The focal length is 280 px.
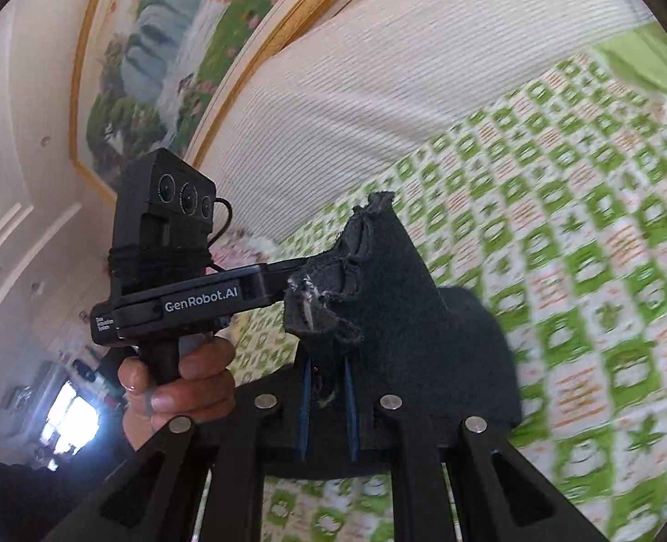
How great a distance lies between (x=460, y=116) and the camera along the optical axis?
39.7cm

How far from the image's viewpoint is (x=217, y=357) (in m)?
0.161

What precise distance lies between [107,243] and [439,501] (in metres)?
2.843

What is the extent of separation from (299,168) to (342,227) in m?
0.169

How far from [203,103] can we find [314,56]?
1.769 ft

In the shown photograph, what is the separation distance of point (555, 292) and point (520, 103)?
0.313 metres

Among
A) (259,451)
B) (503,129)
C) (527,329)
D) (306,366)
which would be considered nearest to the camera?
(259,451)

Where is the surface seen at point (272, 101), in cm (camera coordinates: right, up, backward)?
(-12.2, 34.7, -48.5)

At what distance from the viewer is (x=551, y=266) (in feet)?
0.579

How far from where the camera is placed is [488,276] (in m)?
0.233

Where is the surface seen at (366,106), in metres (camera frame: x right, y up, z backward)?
(0.062, 0.299, -0.446)

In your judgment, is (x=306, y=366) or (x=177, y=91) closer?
(x=306, y=366)

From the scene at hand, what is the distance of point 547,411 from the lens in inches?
4.42

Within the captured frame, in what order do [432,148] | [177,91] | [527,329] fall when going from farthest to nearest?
[177,91] > [432,148] > [527,329]

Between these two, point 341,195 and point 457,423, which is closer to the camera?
point 457,423

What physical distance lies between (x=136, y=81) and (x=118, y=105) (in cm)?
21.2

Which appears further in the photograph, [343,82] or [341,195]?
[341,195]

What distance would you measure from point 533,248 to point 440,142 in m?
0.278

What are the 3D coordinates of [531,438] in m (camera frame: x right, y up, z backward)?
(0.115, -0.095, -0.108)

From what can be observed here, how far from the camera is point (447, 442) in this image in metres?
0.060

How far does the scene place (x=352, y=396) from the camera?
8.1 centimetres

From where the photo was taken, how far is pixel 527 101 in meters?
0.279

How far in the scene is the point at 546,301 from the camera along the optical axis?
0.165 m
